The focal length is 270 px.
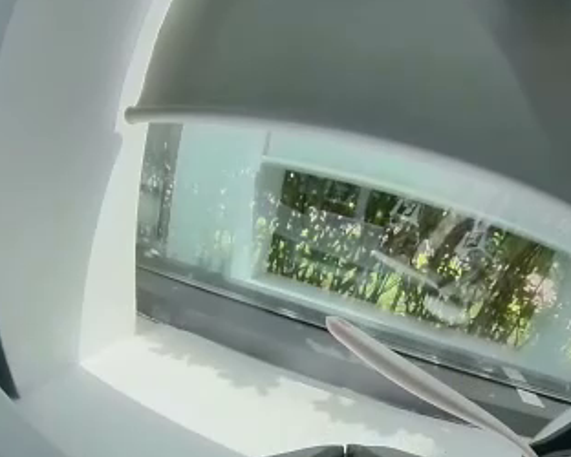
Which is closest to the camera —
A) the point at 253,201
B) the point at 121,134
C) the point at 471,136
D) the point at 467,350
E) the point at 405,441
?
the point at 471,136

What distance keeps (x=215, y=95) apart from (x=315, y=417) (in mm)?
369

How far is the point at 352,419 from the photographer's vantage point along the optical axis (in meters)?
0.275

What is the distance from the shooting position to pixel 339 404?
302 mm

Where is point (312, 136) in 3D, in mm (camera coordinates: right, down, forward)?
(21, -81, 249)

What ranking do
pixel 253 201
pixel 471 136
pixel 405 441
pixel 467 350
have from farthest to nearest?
pixel 253 201
pixel 467 350
pixel 405 441
pixel 471 136

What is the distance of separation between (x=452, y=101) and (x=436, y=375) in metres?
0.351

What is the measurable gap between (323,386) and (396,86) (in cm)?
36.1

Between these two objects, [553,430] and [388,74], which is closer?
[553,430]

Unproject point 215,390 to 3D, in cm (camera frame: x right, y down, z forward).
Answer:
(-9.6, 19.3, 30.6)

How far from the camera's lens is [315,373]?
1.151ft

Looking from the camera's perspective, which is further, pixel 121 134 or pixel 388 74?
pixel 121 134

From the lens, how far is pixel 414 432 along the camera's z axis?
0.252 meters

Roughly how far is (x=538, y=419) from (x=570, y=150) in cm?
37.2

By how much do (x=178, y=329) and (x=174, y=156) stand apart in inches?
17.34

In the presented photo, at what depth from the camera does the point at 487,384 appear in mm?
304

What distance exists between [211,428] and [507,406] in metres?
0.402

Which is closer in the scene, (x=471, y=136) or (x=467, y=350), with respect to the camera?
(x=471, y=136)

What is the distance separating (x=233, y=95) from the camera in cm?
27.7

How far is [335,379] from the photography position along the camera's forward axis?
339 mm

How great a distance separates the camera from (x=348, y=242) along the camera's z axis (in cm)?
58.2

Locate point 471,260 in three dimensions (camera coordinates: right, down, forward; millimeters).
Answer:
(362, 46, 469)

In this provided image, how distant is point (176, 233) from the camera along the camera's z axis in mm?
717
